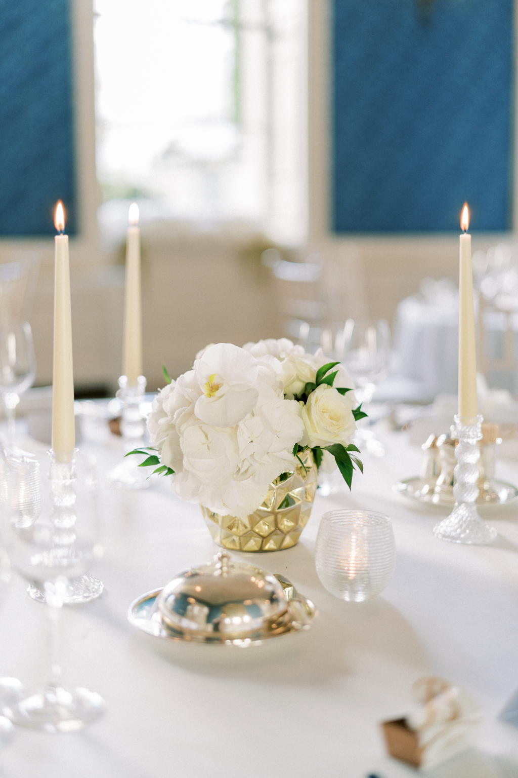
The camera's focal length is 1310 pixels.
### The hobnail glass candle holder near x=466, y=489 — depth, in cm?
153.6

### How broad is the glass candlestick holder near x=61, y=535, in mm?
68

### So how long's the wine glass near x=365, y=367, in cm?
20.6

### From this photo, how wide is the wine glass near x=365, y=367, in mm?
65

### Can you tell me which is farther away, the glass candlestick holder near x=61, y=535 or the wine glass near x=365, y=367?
wine glass

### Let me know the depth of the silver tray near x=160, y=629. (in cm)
123.0

